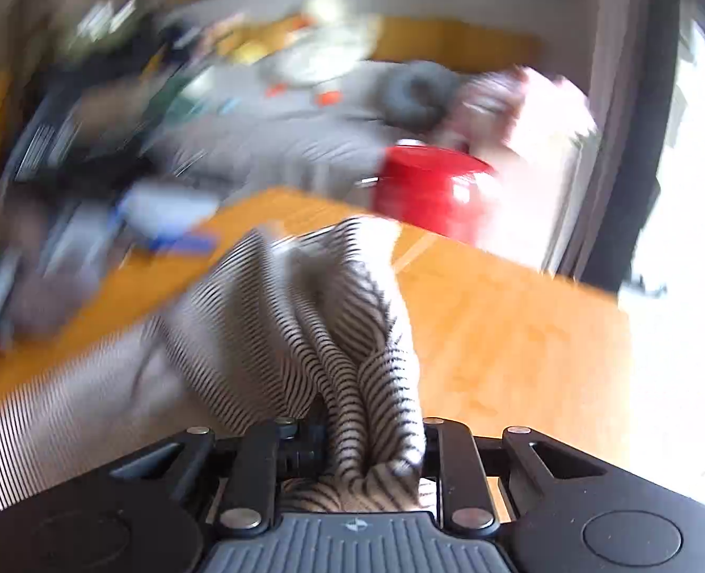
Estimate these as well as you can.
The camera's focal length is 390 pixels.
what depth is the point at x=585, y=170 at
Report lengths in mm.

932 millimetres.

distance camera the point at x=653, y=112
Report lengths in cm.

93.8 centimetres.

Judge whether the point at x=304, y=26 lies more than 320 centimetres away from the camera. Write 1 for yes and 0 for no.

0

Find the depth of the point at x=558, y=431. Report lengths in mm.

247 millimetres.

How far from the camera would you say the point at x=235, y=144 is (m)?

1.267 metres.

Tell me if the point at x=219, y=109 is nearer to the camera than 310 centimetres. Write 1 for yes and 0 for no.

1

